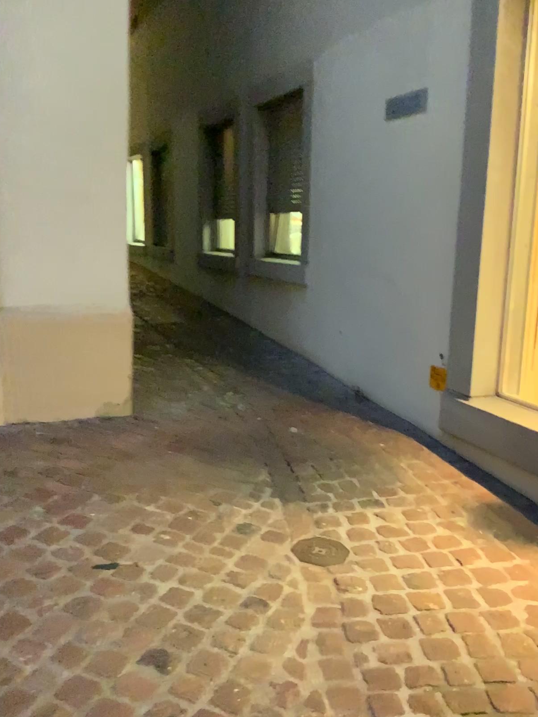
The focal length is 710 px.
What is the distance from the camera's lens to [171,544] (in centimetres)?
236

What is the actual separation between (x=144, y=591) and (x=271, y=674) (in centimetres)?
49

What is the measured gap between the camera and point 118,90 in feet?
11.0

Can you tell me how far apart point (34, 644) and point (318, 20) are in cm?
405

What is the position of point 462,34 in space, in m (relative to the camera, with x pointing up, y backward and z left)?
(1.45, -3.15, -0.86)

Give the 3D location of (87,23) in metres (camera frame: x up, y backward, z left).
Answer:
(1.52, -3.23, 0.82)

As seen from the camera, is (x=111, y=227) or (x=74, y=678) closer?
(x=74, y=678)

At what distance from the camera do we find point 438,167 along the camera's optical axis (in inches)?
133

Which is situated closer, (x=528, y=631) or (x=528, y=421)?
(x=528, y=631)

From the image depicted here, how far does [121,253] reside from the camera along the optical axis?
3.47 m

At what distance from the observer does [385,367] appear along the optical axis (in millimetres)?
3963

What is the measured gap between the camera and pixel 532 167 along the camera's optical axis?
10.4 ft

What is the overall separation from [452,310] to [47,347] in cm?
191

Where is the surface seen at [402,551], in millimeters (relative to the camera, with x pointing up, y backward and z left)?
(-668, -2431, -461)

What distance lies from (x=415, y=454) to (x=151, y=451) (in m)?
1.22

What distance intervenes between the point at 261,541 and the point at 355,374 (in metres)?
1.97

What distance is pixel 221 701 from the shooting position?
5.48 feet

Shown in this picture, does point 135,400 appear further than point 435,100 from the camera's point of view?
Yes

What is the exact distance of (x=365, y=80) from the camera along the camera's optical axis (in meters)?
4.00

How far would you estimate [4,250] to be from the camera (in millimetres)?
3199

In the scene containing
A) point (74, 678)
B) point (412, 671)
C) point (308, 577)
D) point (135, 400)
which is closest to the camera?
point (74, 678)

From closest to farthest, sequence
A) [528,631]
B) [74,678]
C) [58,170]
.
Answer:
1. [74,678]
2. [528,631]
3. [58,170]

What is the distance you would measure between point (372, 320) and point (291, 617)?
7.62 ft
